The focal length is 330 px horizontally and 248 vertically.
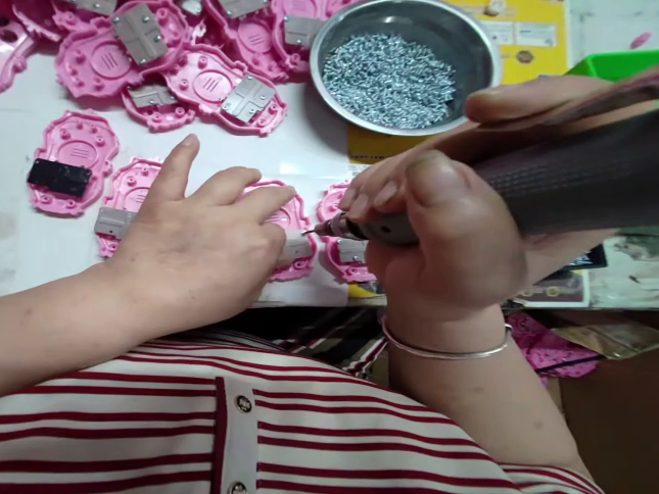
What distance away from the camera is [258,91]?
23.8cm

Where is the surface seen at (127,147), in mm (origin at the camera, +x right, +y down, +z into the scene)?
(-144, -97, 213)

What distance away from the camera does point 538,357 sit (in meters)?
0.572

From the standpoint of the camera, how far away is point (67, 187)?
7.39 inches

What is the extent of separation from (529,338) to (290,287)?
0.469 m

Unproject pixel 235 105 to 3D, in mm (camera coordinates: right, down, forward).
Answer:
(-68, -132, 231)

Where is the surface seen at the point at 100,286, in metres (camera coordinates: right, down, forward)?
(-0.104, 0.024, 0.128)

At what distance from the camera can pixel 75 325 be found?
4.63 inches

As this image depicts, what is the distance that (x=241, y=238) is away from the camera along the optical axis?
15.4 cm

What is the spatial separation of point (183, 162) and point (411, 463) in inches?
8.90

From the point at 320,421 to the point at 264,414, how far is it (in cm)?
3.0

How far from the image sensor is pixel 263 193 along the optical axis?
18.1 centimetres

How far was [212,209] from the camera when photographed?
15.6cm

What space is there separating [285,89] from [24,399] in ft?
1.000

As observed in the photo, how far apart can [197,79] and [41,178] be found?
0.471 ft

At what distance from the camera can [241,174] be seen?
174 millimetres

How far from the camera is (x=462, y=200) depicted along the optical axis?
103mm
